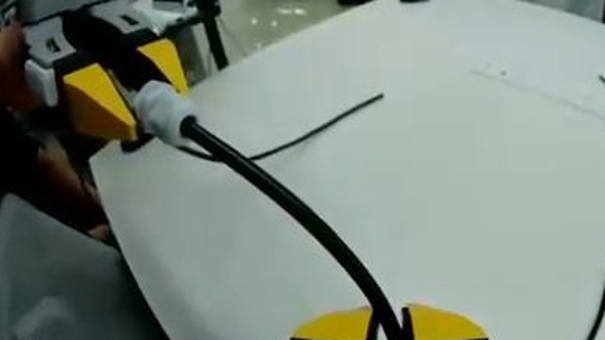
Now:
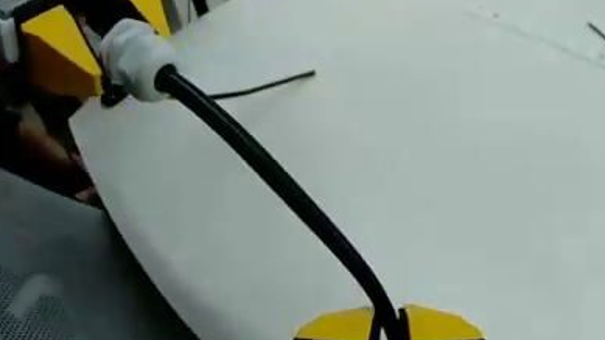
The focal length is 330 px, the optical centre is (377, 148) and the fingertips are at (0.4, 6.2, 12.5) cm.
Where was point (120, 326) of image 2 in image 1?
out of view
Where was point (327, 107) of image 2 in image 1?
[340, 163]
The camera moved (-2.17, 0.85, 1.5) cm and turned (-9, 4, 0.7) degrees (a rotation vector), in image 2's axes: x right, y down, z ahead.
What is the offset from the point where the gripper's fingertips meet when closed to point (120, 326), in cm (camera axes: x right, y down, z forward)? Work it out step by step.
Same point in image 1: out of view, so can't triangulate
Depth by eye: about 17.9 cm
Right of the camera: about -21.1 cm
Down from the camera: about 14.7 cm
From the fingertips = (right, down, depth) - fingertips = (-21.1, 14.7, 17.9) - (0.4, 6.2, 12.5) = (-21.5, 8.5, 5.4) cm
Would closing now pinch that exact spot? no
